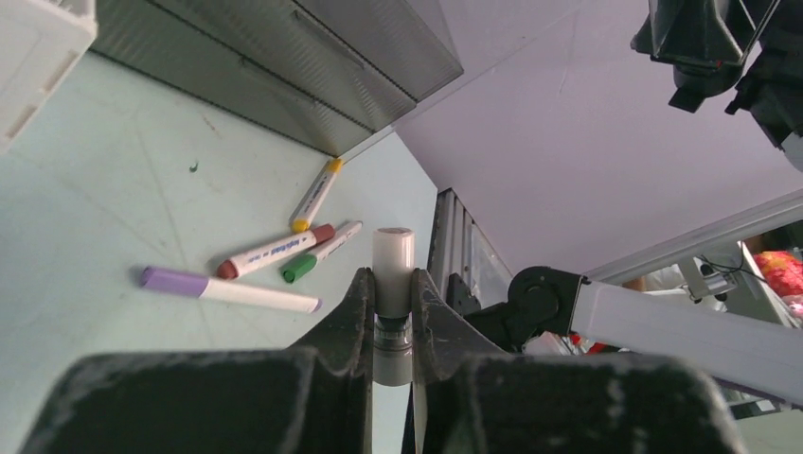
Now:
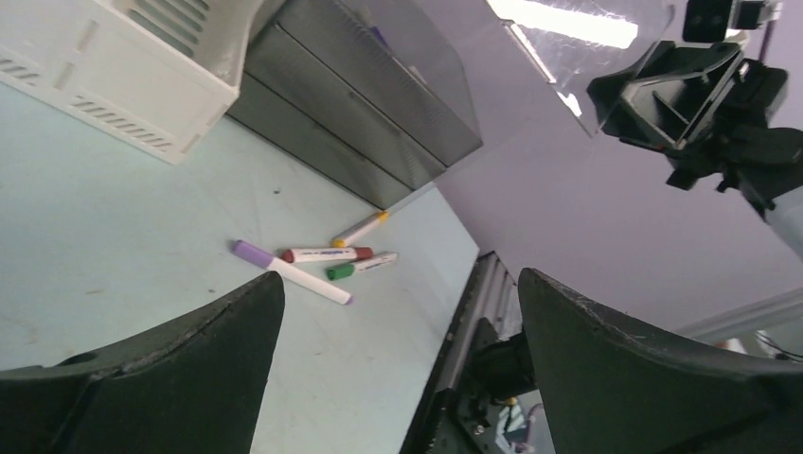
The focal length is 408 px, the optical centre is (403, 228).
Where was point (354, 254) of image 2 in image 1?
[313, 240]
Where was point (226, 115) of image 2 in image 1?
[90, 54]
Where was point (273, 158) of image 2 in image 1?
[179, 113]
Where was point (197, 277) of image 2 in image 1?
[87, 350]
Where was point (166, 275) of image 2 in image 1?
[23, 369]
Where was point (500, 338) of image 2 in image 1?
[472, 293]
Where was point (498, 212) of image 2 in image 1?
[457, 145]
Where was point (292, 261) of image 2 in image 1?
[234, 276]
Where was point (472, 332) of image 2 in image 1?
[445, 293]
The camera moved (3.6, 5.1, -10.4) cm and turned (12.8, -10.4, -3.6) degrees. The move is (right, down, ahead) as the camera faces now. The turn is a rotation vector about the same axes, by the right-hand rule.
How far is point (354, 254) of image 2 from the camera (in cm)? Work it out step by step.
In image 1: (313, 240)
Lens distortion: small
Without the rotation = (313, 240) rotated by (-12.8, 10.4, 3.6) degrees = (384, 329)
Disparity in y = 329 - 254 = 75 px
Pixels from centre = 329 - 228 = 101 px
Depth = (focal length * move down - pixels from centre * move ahead) / disparity = (408 * 5.1 - 101 * (-10.4)) / 75 = (2080.8 - (-1050.4)) / 75 = 3131.2 / 75 = 41.7 cm
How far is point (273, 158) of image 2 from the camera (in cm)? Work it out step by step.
In image 1: (179, 113)
Lens distortion: small
Without the rotation = (179, 113) rotated by (-12.8, 10.4, 3.6) degrees = (278, 202)
Disparity in y = 202 - 158 = 44 px
Pixels from centre = 202 - 228 = -26 px
Depth = (focal length * move down - pixels from centre * move ahead) / disparity = (408 * 5.1 - (-26) * (-10.4)) / 44 = (2080.8 - 270.4) / 44 = 1810.4 / 44 = 41.1 cm
